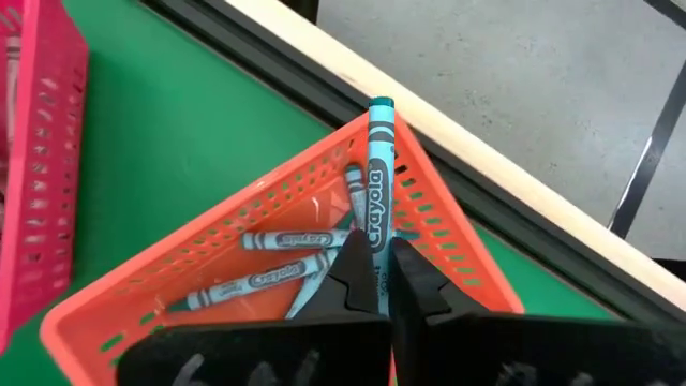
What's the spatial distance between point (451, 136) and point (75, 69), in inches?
7.6 in

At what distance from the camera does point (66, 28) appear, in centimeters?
15.0 cm

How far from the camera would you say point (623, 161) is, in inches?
42.2 in

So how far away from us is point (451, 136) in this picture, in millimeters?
200 mm

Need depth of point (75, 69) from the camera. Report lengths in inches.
6.3 in

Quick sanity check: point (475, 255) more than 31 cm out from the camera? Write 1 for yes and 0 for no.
0

